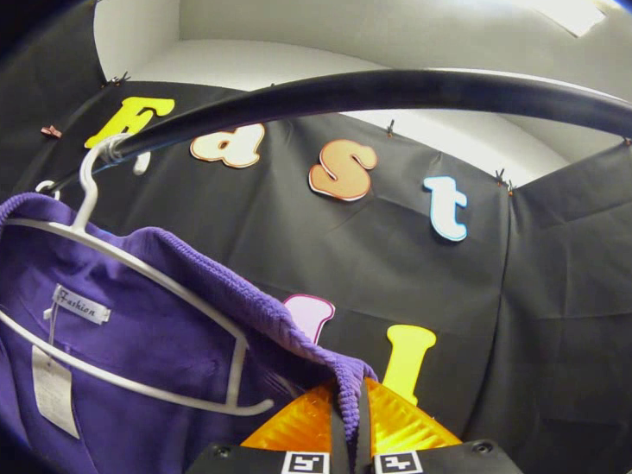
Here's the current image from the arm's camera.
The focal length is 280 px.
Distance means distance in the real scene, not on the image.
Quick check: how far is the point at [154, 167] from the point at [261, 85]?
79.6 centimeters

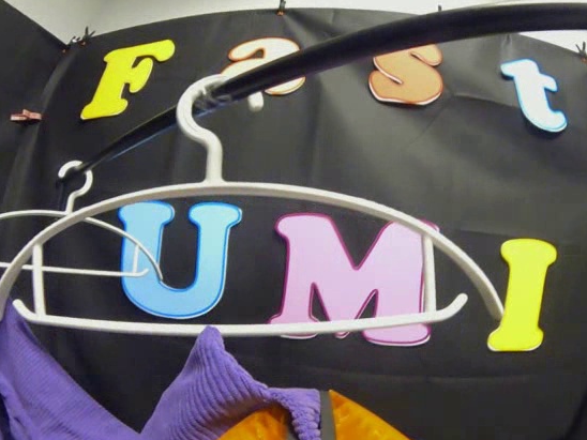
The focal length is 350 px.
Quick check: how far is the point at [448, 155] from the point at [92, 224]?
91.3 centimeters

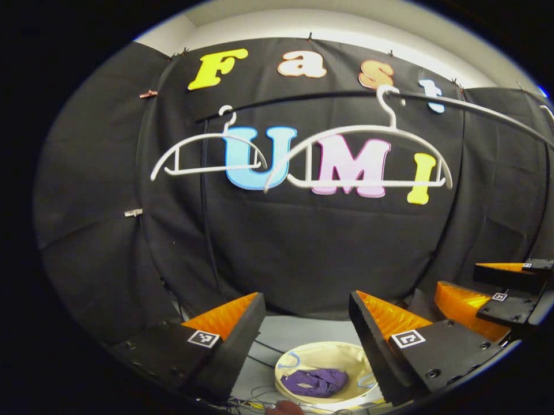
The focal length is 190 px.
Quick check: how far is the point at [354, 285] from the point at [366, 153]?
77.1 centimeters

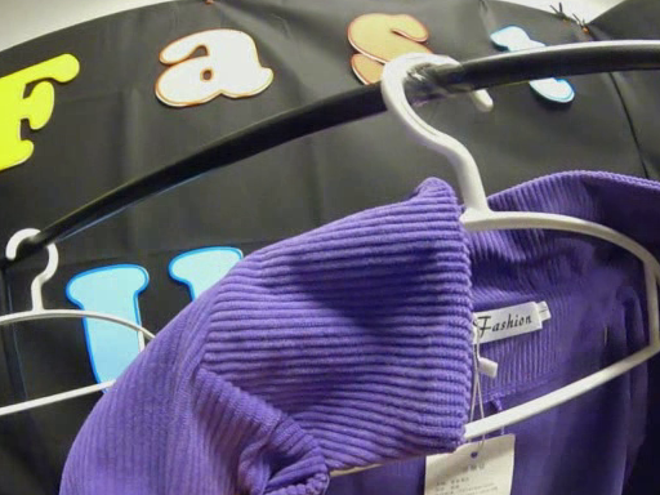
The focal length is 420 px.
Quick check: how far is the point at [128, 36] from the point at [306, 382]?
98.0 centimeters

